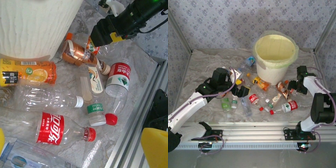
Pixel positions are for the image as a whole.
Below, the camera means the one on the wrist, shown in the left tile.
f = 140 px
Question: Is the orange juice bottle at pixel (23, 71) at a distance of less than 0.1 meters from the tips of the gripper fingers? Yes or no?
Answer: No.

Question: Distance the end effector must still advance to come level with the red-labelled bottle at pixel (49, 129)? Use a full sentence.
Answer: Along where the gripper points, the separation between its tips and the red-labelled bottle at pixel (49, 129) is 5.0 inches.

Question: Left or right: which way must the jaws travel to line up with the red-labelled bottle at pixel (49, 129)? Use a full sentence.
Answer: Horizontally, the red-labelled bottle at pixel (49, 129) is offset from the gripper to the left.

